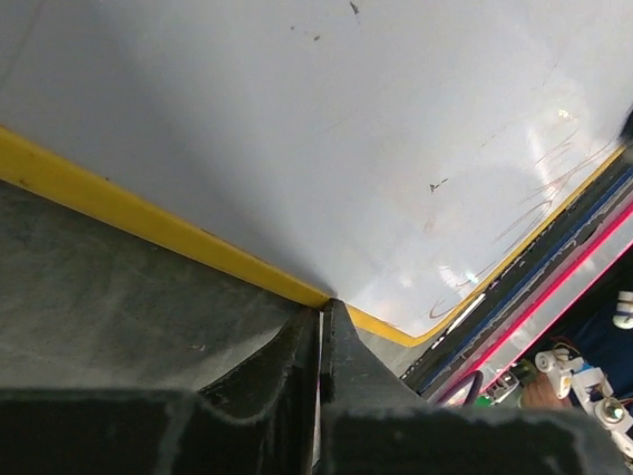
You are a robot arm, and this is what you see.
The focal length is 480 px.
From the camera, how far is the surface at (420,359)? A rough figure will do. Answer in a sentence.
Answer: The z-distance from the camera to the surface at (420,359) is 0.31 meters.
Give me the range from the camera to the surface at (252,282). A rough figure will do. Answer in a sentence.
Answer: From the viewpoint of this photo, the surface at (252,282) is 0.12 meters away.
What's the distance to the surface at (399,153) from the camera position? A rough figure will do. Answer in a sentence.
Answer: The camera sees the surface at (399,153) at a depth of 0.12 meters.
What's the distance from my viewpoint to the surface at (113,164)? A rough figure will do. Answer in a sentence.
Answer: The camera is separated from the surface at (113,164) by 0.07 meters.
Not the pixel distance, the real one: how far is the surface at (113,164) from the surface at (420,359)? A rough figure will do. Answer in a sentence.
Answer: Between the surface at (113,164) and the surface at (420,359), the distance is 0.27 meters.
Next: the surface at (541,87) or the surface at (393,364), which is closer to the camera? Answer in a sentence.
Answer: Comparing the surface at (541,87) and the surface at (393,364), the smaller distance from the camera belongs to the surface at (541,87).
